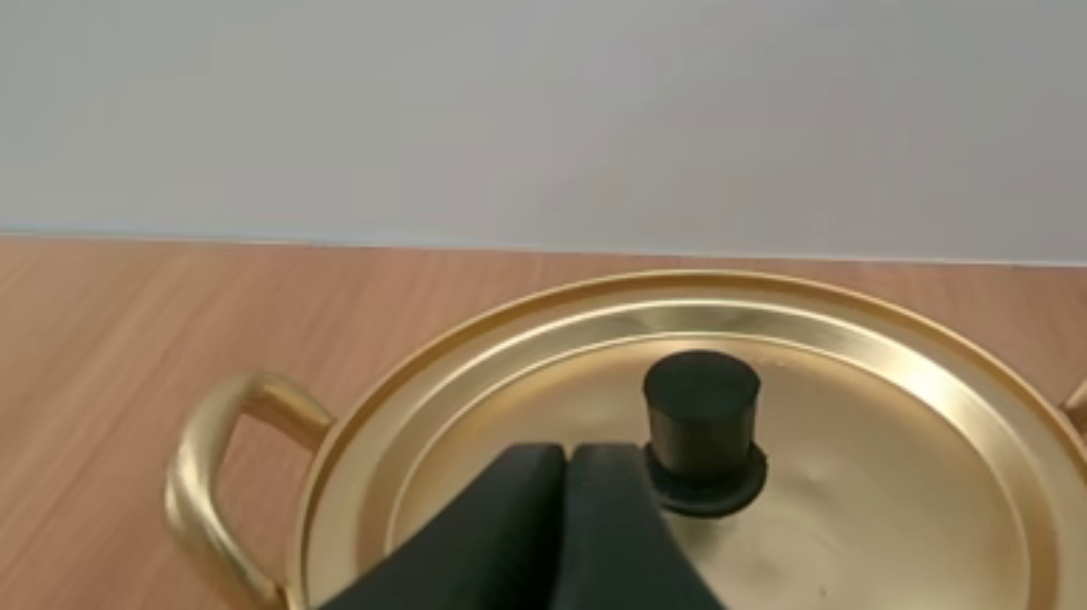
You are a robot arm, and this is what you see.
Is the width of the black knob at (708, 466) under 47 millimeters?
A. No
B. Yes
B

Horizontal position check: is the lid right or left of the black knob in the image?
A. right
B. left
A

